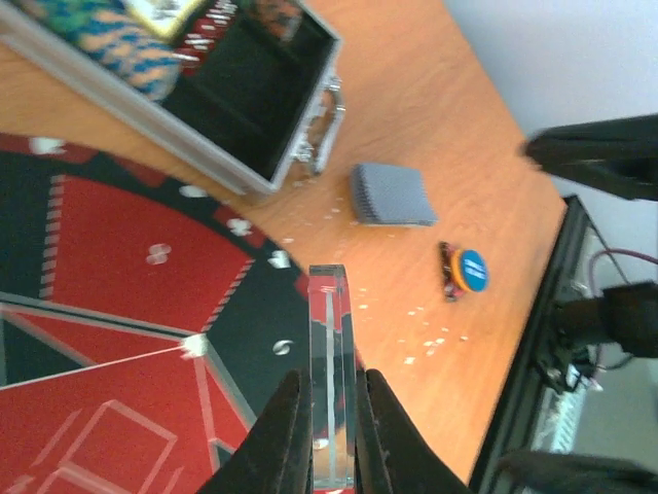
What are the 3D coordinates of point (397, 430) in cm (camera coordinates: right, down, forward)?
(1.1, 2.9, 6.4)

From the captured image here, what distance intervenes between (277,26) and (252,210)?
171 mm

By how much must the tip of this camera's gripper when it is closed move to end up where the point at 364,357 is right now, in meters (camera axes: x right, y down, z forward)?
(0.032, 0.060, 0.253)

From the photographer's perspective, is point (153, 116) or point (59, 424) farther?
point (153, 116)

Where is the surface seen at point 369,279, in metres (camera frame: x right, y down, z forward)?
(0.041, 0.029, 0.377)

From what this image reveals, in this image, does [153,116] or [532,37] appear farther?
[532,37]

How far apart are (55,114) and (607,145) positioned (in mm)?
293

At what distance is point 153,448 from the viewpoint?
0.763ft

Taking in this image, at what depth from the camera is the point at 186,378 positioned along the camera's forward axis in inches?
10.01

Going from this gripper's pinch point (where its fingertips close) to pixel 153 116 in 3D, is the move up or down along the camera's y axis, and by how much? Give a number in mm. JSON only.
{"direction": "up", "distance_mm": 121}

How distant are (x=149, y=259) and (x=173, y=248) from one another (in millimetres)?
18

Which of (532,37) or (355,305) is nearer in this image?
(355,305)

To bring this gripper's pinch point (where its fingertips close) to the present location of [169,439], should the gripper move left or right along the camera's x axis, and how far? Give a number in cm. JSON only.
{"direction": "left", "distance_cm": 9.5}

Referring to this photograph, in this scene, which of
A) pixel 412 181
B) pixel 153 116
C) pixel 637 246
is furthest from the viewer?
pixel 637 246

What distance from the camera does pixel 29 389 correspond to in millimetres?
206

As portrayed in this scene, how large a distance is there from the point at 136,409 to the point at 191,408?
0.033 m

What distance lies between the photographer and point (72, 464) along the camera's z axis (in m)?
0.208

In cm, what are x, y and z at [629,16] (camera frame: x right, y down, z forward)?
(43.4, -33.0, 56.9)

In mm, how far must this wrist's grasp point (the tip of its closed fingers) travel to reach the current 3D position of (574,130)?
104

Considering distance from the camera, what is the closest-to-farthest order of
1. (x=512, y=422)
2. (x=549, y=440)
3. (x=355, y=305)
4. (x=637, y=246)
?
(x=355, y=305), (x=512, y=422), (x=549, y=440), (x=637, y=246)

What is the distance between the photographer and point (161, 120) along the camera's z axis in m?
0.263

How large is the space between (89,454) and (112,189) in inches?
6.12

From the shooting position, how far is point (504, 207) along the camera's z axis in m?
0.577

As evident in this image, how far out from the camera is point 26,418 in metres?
0.202

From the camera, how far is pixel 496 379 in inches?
17.77

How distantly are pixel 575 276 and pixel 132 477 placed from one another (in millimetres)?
669

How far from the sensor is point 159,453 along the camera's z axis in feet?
0.766
